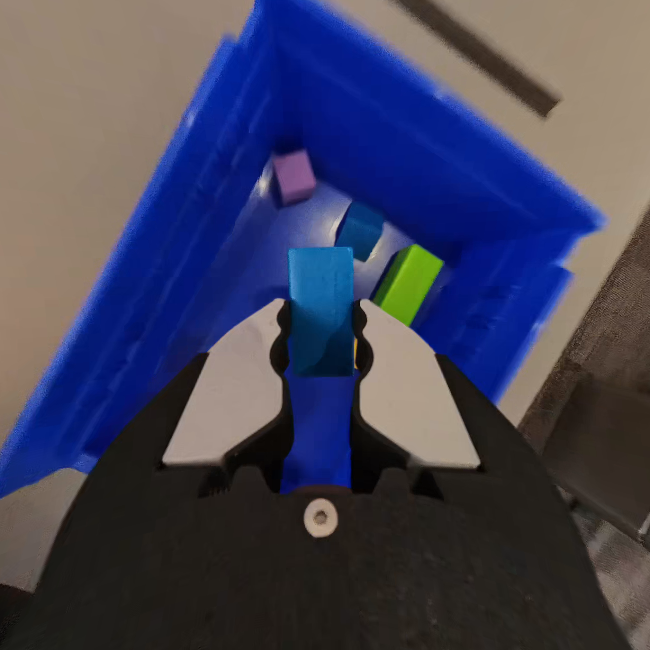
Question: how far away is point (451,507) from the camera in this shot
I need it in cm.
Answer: 5.2 cm

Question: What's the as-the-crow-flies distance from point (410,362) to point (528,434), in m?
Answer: 1.330 m

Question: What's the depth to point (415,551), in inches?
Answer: 1.8 in

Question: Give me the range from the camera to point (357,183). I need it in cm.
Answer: 22.9 cm

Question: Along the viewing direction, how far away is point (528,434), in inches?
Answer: 43.0 in

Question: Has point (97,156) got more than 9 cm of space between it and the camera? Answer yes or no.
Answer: yes

